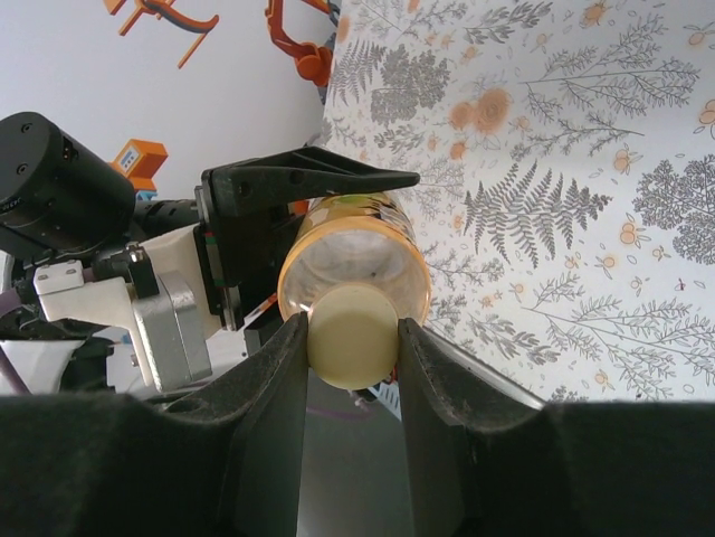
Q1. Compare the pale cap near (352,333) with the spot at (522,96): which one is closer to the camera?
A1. The pale cap near (352,333)

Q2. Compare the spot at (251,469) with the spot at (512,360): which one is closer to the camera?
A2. The spot at (251,469)

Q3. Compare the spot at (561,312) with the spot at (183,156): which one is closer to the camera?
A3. The spot at (561,312)

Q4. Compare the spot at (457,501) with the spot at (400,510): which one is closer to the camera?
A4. The spot at (457,501)

